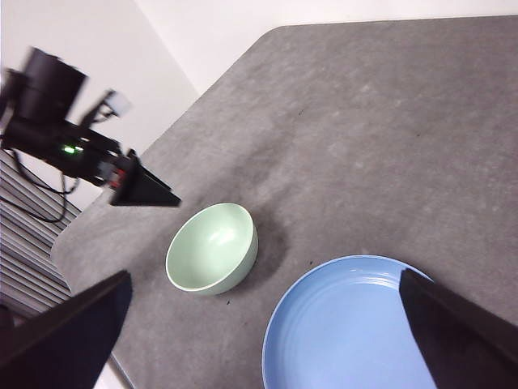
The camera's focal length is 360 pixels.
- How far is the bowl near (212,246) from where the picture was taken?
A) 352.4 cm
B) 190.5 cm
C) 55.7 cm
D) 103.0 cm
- C) 55.7 cm
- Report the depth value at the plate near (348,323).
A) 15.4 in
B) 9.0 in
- A) 15.4 in
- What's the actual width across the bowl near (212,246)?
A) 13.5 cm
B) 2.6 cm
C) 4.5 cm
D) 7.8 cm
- A) 13.5 cm
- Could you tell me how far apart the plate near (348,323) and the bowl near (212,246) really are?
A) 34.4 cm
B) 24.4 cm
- B) 24.4 cm
